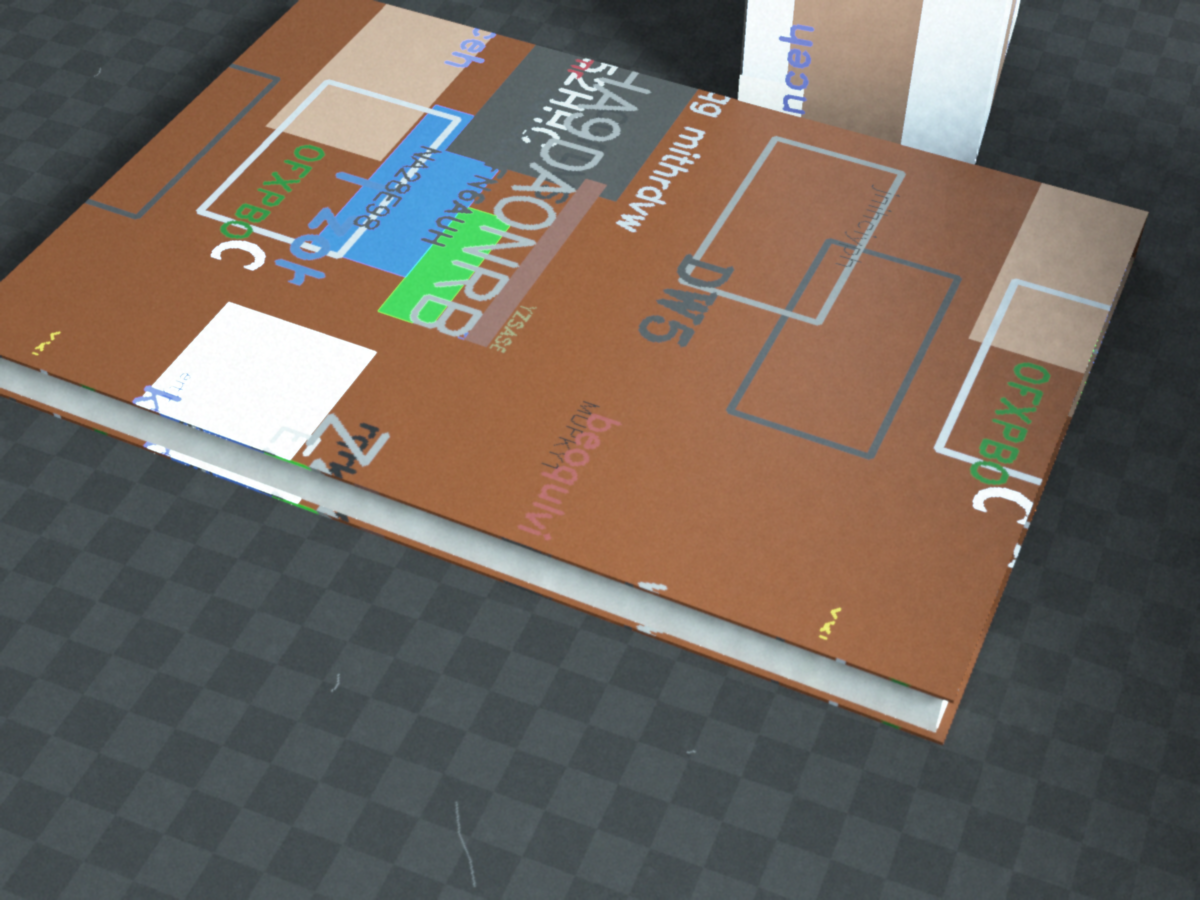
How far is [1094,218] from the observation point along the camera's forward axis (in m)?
0.412

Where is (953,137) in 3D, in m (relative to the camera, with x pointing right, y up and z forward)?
(0.088, 0.078, 0.444)

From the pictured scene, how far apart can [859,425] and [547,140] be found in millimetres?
116

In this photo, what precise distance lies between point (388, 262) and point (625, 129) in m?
0.073

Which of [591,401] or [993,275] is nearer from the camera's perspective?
[591,401]

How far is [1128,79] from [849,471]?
0.596ft

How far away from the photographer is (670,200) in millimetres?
415

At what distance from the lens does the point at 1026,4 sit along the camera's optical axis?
19.67 inches

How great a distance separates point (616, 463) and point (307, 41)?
168 millimetres

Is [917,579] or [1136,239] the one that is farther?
[1136,239]

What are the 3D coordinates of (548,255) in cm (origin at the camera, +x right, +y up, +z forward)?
(-1.2, 4.4, 40.1)

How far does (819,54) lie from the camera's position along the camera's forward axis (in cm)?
43.9

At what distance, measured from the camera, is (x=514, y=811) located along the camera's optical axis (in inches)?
12.51

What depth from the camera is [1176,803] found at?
320mm

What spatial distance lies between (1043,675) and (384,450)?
136mm

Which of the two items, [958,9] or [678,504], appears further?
[958,9]

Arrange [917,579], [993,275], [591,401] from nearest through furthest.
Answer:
[917,579]
[591,401]
[993,275]

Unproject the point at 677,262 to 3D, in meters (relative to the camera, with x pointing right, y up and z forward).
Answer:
(0.017, 0.042, 0.400)

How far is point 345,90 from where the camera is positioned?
0.445 metres

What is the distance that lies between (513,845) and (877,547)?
0.296ft

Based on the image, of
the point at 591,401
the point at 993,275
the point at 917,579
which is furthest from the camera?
the point at 993,275

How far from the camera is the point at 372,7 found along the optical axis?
1.543 feet

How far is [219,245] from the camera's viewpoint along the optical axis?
403 mm
